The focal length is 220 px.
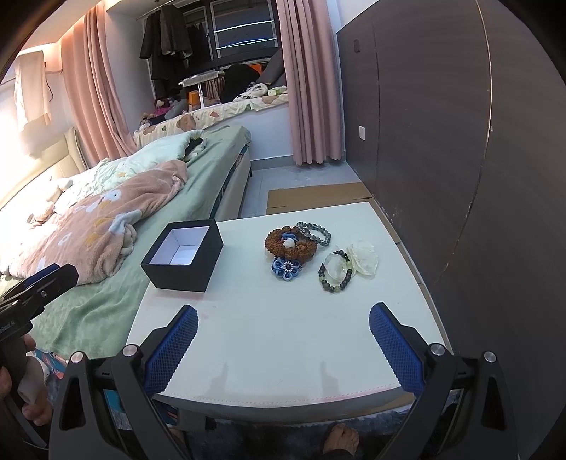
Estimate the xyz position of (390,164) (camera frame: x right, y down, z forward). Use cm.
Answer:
(55.4, -40.3, 97.7)

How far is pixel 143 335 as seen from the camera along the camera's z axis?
0.860 ft

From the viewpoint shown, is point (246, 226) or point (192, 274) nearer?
point (192, 274)

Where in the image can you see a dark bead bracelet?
[334, 272]

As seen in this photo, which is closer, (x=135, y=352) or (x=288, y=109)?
(x=135, y=352)

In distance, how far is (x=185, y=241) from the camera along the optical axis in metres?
0.408

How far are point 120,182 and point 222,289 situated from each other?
36.41 inches

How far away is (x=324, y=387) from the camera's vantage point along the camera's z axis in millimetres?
193

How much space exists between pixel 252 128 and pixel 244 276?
66.38 inches

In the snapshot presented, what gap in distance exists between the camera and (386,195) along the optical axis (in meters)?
1.096

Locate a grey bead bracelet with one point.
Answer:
[314,231]

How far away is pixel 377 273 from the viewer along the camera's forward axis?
0.994 feet

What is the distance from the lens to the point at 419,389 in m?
0.051

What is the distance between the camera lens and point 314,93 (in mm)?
1347

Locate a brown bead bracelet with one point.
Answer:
[292, 246]

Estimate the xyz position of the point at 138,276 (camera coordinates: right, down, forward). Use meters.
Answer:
(-0.298, 0.070, 0.373)

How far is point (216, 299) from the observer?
12.31 inches

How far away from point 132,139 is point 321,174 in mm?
1865

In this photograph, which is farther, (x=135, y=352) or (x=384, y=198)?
(x=384, y=198)

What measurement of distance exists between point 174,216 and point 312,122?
1413mm
